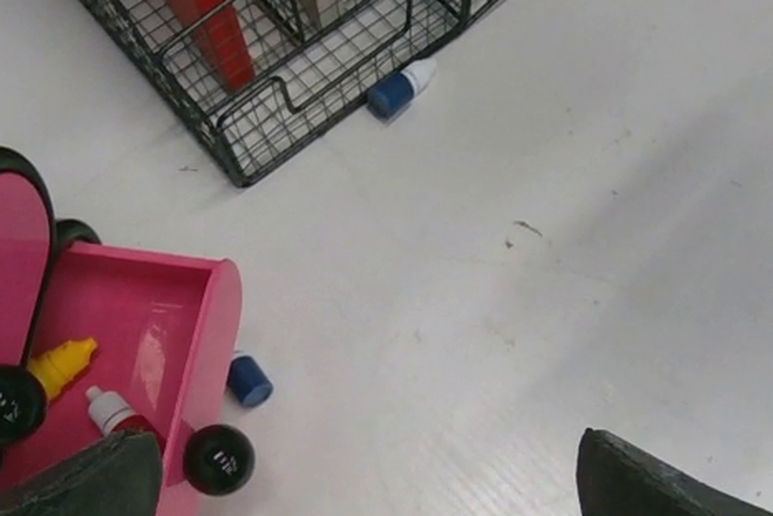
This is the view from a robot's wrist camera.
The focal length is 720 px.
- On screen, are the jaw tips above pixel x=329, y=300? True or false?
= False
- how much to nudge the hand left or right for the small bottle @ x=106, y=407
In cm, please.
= 11.7 left
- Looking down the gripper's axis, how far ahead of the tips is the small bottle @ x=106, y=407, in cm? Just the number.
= 10.5
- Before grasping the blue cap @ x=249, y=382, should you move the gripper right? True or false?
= False
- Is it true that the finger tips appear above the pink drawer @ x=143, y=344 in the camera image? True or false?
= False
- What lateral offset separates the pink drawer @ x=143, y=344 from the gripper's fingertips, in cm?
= 10.7 left
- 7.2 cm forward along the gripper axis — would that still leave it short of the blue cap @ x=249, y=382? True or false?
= True
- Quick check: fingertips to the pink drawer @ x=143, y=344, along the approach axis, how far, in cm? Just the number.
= 13.9
